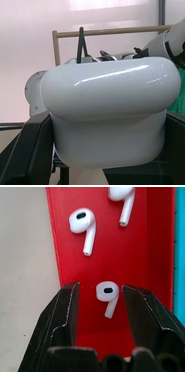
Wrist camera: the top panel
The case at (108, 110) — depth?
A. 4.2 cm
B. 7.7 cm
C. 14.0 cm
B

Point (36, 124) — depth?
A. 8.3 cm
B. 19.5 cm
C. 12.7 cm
A

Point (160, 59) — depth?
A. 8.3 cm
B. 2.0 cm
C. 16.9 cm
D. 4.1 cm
A

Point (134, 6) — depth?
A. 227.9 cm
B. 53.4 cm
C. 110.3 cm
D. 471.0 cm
C

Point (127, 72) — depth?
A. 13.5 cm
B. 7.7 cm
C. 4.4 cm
B

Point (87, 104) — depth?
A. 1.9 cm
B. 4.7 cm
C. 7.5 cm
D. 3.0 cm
C

